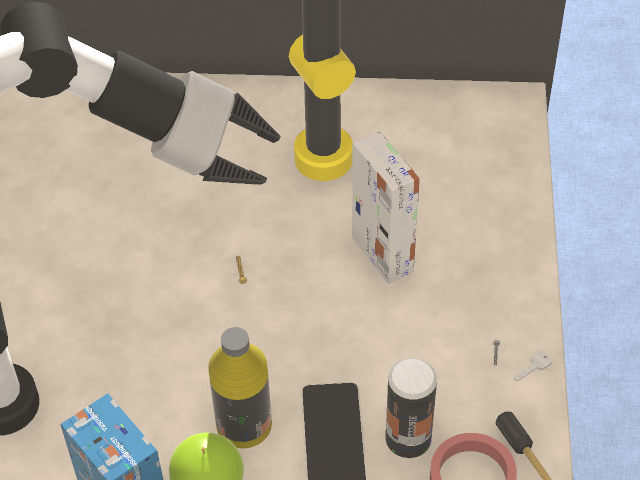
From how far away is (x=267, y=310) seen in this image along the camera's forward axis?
5.638ft

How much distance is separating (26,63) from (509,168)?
76.7 centimetres

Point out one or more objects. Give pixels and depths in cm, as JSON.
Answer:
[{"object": "bottle", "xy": [240, 390], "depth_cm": 150.1}, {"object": "box", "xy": [384, 206], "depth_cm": 164.2}]

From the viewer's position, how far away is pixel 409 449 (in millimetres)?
1565

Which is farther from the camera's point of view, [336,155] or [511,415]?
[336,155]

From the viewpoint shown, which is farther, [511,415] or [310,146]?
[310,146]

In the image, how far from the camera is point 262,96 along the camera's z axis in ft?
6.403

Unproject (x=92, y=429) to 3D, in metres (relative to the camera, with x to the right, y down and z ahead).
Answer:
(-0.233, 0.194, 1.419)

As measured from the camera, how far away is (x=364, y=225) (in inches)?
68.08

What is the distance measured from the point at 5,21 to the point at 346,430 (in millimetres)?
604

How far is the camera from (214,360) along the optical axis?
1.510 meters

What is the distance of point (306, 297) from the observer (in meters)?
1.730

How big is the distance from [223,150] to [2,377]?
487 millimetres

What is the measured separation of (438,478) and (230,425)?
0.240 m

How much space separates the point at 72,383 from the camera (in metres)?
1.655

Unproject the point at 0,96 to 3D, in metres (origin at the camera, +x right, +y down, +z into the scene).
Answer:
(-0.452, -0.203, 1.959)

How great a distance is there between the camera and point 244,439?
1.581 m

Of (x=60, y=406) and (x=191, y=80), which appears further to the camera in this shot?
(x=60, y=406)
